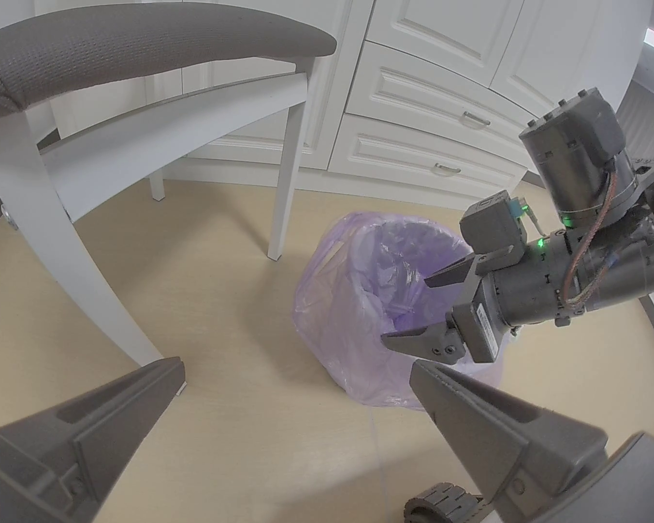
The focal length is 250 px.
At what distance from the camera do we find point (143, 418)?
60 mm

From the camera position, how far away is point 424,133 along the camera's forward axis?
2.142 ft

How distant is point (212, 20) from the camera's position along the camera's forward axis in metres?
0.09

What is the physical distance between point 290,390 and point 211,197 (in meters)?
0.53

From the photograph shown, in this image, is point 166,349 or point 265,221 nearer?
point 166,349

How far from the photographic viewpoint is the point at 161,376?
7.3 cm

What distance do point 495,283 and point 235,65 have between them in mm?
614

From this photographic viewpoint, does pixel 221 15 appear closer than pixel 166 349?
Yes

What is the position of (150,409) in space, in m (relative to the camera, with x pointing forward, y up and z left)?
(0.064, -0.051, 0.057)

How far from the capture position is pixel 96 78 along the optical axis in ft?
0.17

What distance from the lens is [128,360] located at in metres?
0.33

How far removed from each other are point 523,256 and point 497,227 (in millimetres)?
30

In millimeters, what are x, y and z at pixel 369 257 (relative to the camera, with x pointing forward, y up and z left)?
(321, 4, -54)

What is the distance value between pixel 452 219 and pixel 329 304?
2.585 feet

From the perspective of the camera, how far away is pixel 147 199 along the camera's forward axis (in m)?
0.56

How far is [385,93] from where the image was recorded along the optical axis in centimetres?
54.7

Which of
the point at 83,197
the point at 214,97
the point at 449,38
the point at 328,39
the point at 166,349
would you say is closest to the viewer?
the point at 83,197

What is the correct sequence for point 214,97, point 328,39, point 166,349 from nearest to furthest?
point 214,97 → point 328,39 → point 166,349

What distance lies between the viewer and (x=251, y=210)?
64.2cm

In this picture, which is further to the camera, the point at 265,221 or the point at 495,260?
the point at 265,221

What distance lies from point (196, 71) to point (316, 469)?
2.633ft

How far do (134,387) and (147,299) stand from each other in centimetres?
45.1

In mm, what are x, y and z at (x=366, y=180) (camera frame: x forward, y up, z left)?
(769, 256, -129)
